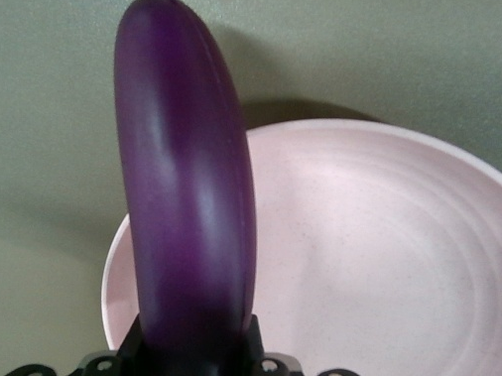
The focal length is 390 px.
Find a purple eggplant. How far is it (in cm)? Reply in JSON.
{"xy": [188, 176], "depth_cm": 9.4}
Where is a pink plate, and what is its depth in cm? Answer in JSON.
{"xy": [397, 241], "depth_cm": 16.3}
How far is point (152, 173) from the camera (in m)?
0.10
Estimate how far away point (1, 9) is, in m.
0.17
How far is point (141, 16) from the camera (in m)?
0.09
